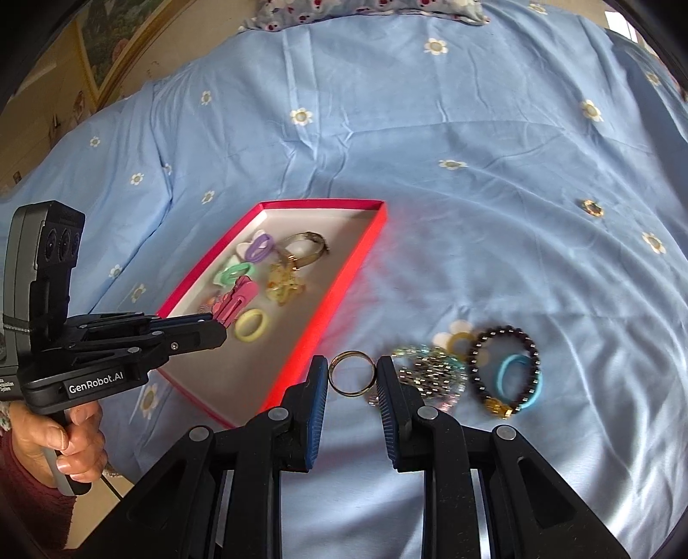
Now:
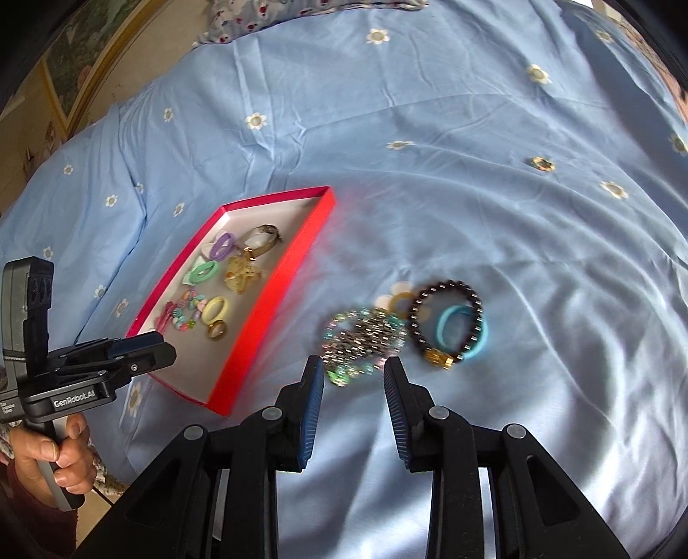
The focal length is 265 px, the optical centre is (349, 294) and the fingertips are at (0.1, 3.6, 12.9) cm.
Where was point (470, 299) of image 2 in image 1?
[528, 349]
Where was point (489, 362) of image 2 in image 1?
[540, 415]
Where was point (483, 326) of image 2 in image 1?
[539, 378]
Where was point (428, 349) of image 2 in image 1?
[488, 398]
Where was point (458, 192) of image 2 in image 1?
[517, 229]
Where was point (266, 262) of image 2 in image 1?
[311, 274]
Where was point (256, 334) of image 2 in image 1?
[300, 358]
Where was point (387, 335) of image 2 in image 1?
[448, 378]
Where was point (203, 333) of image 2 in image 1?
[237, 349]
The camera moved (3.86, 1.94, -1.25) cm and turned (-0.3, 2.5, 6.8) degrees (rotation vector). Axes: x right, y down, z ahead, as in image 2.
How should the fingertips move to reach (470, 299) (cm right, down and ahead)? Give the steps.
In image 1: (528, 349)
Lens distortion: too large to triangulate
Depth ≈ 16.9 cm
Right of the camera ≈ 8.4 cm
Down from the camera ≈ 0.3 cm
From the fingertips = (right, down, depth) - fingertips = (8.4, 0.3, 16.9) - (0.1, 3.6, 12.9) = (8.3, -3.3, 4.0) cm
Is that point where the fingertips would close? no
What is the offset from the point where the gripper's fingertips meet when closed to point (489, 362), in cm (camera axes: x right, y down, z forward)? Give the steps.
In image 1: (540, 415)
Lens distortion: too large to triangulate
Depth ≈ 13.8 cm
Right of the camera ≈ 8.4 cm
Down from the camera ≈ 4.0 cm
From the fingertips = (right, down, depth) - fingertips = (8.4, 4.0, 13.8) - (0.1, 3.6, 12.9) = (8.3, 0.4, 0.9) cm
Is that point where the fingertips would close? no
